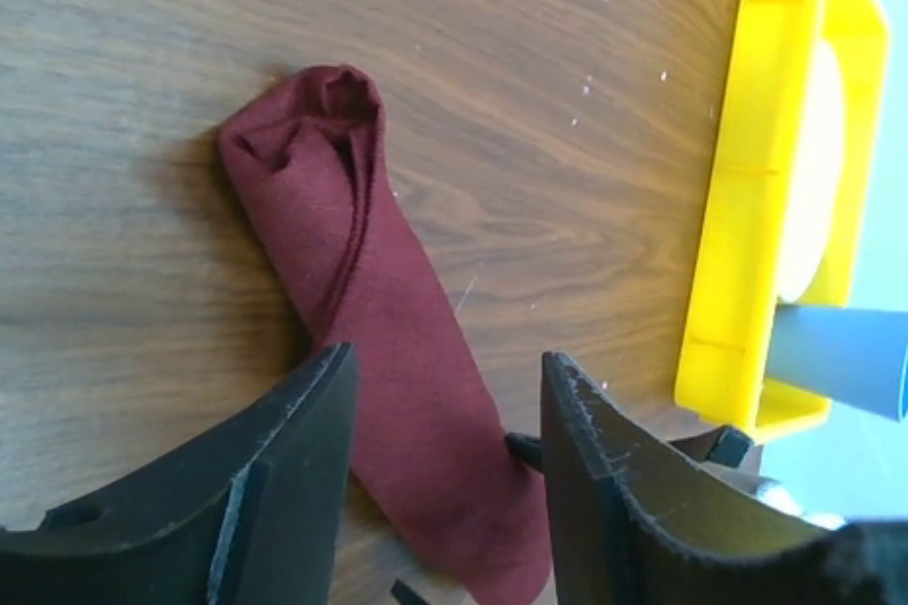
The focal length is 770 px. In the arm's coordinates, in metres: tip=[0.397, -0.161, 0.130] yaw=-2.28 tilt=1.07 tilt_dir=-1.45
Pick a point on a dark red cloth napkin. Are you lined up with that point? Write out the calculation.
Dark red cloth napkin: at (304, 149)
Where the gripper would land, going straight down: (139, 288)
Gap right in the picture ≈ 0.040 m
Gap up in the picture ≈ 0.040 m
Picture right, in the arm's axes = (cos(yaw), sin(yaw)) = (cos(-2.28), sin(-2.28)) = (-0.651, -0.759)
Picture up, in the arm's axes = (-sin(yaw), cos(yaw)) = (0.759, -0.651)
Move = gap right × picture right + gap up × picture up = 0.040 × (-0.651, -0.759) + 0.040 × (0.759, -0.651) = (0.004, -0.056) m
Goal = tip + move = (0.397, -0.161) + (0.004, -0.056) = (0.401, -0.217) m
Length of the move = √(0.004² + (-0.056)²) = 0.056 m
Lined up (within 0.02 m)? 0.056 ≥ 0.02, so no
